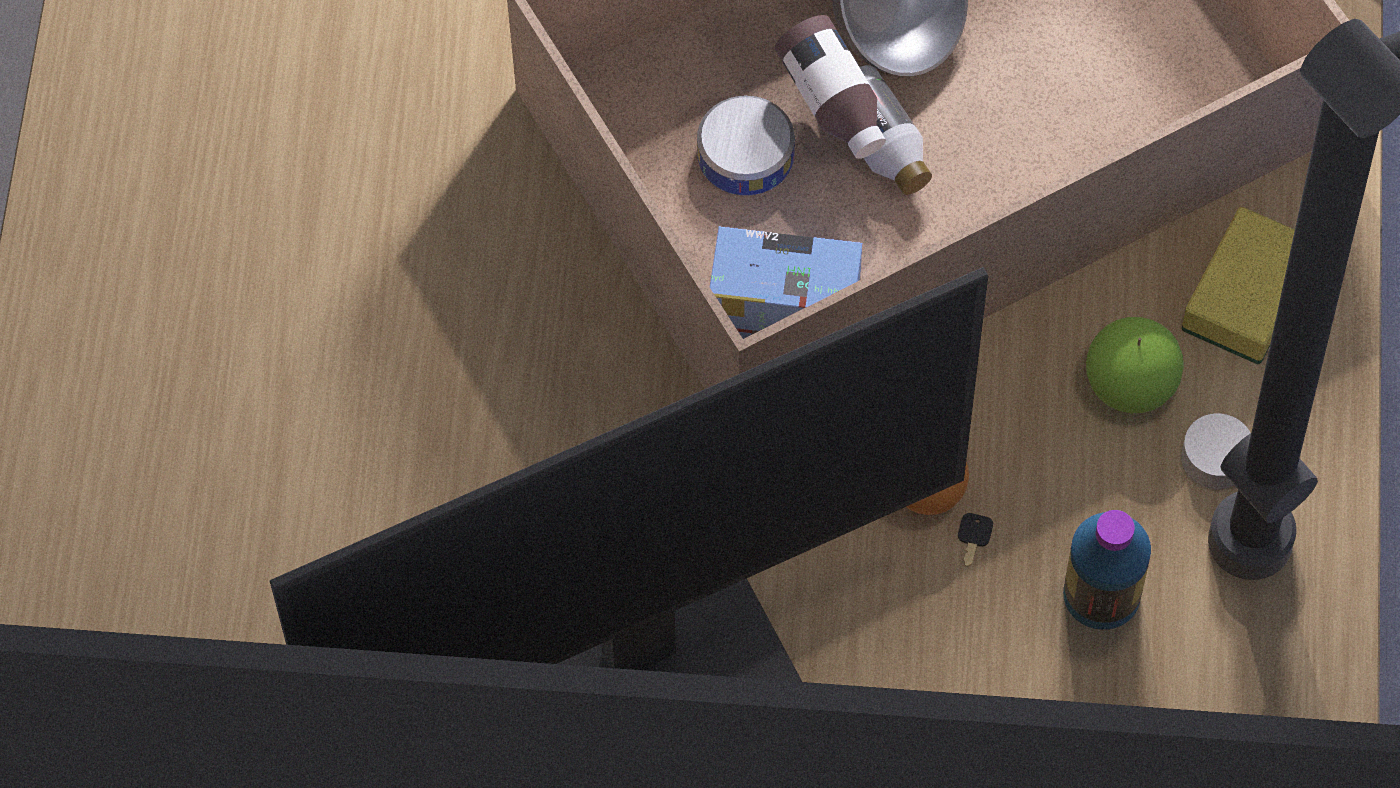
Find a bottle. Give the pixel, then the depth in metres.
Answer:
[1106, 570], 3.160 metres

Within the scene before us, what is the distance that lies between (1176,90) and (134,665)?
118.5 cm

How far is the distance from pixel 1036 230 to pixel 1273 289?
0.722 ft

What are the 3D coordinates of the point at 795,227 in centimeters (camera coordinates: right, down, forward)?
(8.3, -14.4, 341.6)

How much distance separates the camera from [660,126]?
3.46 metres

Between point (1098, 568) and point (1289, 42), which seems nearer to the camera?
point (1098, 568)

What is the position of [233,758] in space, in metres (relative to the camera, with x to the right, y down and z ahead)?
(-0.342, 0.267, 2.891)

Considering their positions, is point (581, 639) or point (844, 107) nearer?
point (581, 639)

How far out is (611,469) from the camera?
2.85 m

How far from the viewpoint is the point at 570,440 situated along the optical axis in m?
3.33

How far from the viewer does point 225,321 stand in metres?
3.38

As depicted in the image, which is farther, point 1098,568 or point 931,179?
point 931,179

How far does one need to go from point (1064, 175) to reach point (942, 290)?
0.61 m

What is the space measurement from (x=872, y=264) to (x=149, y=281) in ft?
2.05

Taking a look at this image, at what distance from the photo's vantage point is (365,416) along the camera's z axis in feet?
10.96

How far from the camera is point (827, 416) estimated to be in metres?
2.94

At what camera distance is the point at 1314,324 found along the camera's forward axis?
9.428 ft

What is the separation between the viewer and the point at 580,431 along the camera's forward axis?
333.3 centimetres
